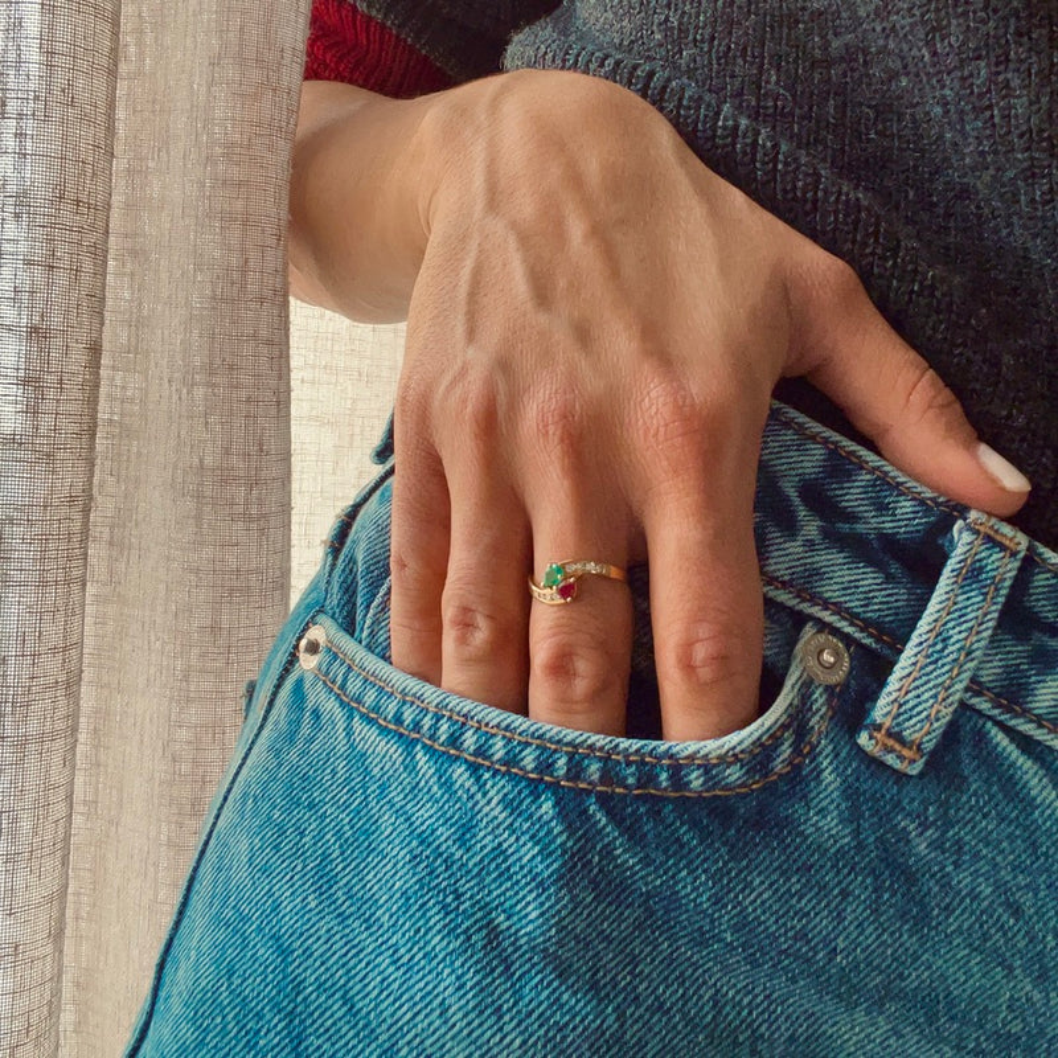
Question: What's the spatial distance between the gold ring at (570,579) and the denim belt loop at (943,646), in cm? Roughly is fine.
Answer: roughly 7 cm

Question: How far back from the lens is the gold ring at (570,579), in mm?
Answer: roughly 299 mm

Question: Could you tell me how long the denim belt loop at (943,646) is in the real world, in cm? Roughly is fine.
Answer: roughly 5 cm

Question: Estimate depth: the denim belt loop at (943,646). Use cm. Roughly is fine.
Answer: roughly 30 cm

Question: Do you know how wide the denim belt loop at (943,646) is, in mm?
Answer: roughly 14 mm

